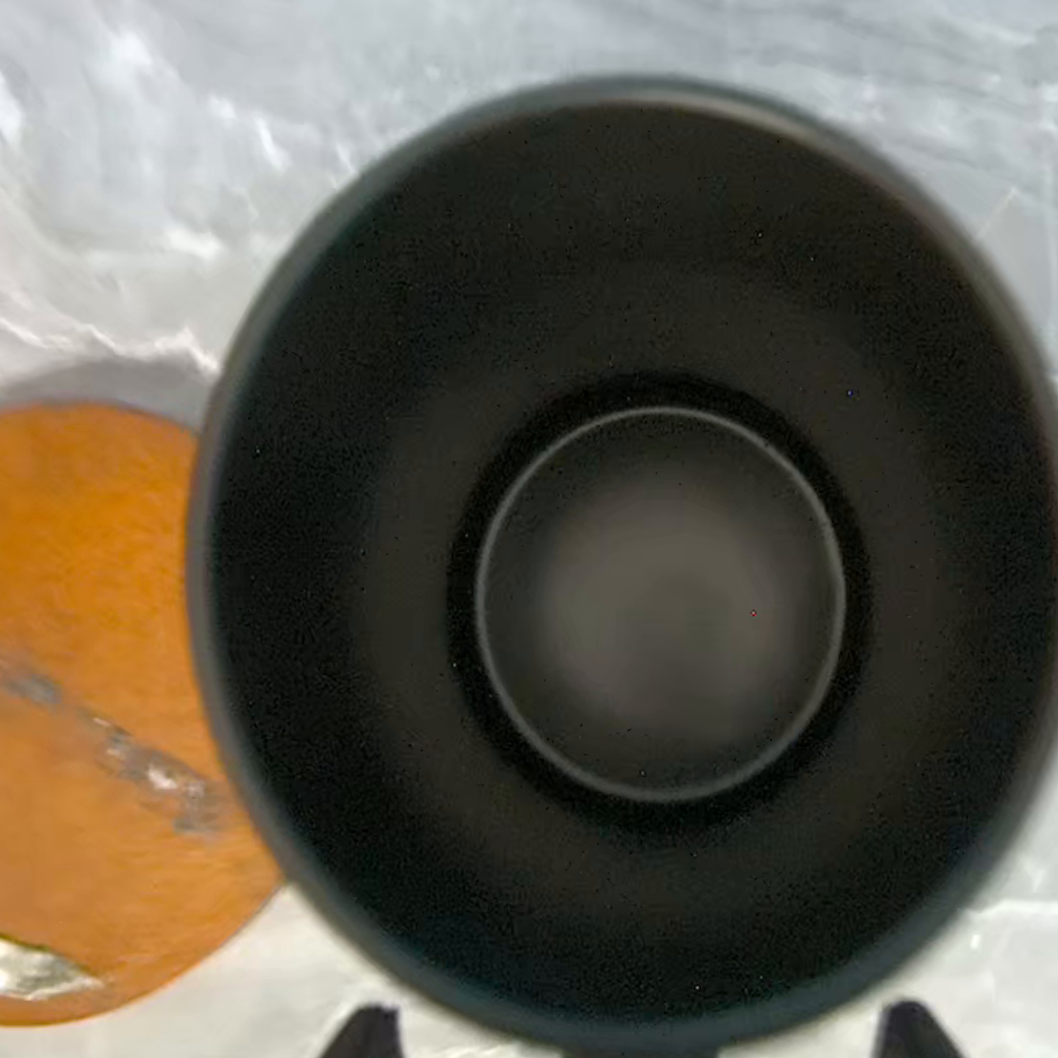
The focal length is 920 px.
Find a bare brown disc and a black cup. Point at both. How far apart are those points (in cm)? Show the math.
Bare brown disc: pixel (8, 800), depth ≈ 17.1 cm
Black cup: pixel (636, 584), depth ≈ 17.5 cm
Difference in the image plane ≈ 12.3 cm
Depth difference = 17.5 - 17.1 = 0.4 cm
Distance = √(difference in the image plane² + depth difference²) = √(12.3² + 0.4²) = 12.3 cm
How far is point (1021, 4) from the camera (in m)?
0.197
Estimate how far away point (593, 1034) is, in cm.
7.6
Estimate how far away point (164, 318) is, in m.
0.194
